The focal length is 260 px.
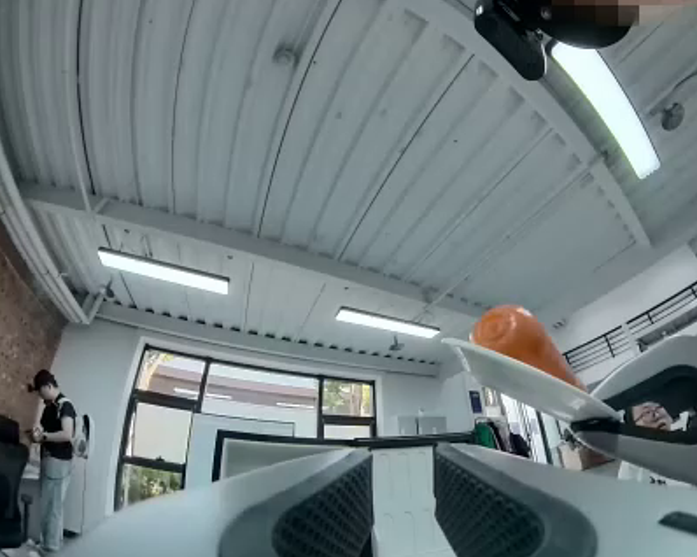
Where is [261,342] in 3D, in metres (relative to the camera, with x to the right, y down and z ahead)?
(-1.276, 0.897, 3.771)

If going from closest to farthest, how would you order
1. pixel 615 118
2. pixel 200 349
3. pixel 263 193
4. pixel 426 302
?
pixel 615 118
pixel 263 193
pixel 426 302
pixel 200 349

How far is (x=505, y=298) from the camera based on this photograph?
2.884 m

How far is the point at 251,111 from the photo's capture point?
4.967 feet

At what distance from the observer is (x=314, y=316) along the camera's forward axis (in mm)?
3335

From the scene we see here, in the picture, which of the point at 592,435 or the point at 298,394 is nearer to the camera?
the point at 592,435

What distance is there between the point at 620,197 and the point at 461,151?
4.555 feet

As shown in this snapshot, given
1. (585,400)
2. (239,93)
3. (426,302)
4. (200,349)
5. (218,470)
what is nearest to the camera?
(585,400)

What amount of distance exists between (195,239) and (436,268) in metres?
2.168

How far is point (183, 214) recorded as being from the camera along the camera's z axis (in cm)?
211.9

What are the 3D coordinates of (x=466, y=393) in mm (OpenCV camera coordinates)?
(2222, 2178, 4382)

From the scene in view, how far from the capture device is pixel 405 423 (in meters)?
3.458

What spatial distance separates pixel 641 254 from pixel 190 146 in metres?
4.440

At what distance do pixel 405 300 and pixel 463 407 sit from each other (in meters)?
3.112

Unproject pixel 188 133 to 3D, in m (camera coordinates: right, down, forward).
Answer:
(-1.069, -0.963, 1.606)

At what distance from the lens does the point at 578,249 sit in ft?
7.082

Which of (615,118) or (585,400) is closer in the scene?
(585,400)

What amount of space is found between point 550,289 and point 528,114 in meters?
2.284

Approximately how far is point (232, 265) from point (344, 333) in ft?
5.887

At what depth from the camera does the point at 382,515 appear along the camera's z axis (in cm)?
58.2

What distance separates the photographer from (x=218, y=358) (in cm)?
373.8

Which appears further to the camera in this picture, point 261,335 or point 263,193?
point 261,335

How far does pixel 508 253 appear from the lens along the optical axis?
231.1cm
